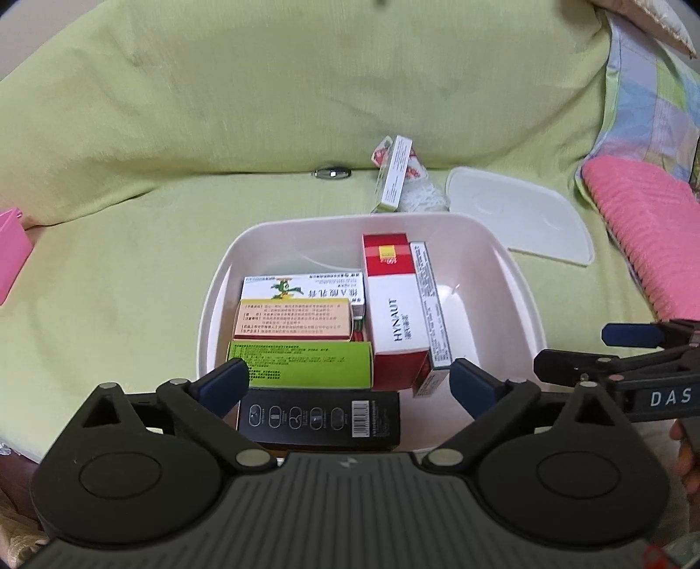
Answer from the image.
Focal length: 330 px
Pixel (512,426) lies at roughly 3 inches from the camera.
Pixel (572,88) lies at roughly 18 inches from the camera.
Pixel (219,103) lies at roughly 19 inches from the camera.
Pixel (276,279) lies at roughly 13 inches from the camera.
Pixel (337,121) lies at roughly 21 inches from the camera.
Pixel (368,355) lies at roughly 10 inches from the camera.
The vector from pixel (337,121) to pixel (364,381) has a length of 18 inches.
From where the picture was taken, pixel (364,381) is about 10 inches away.
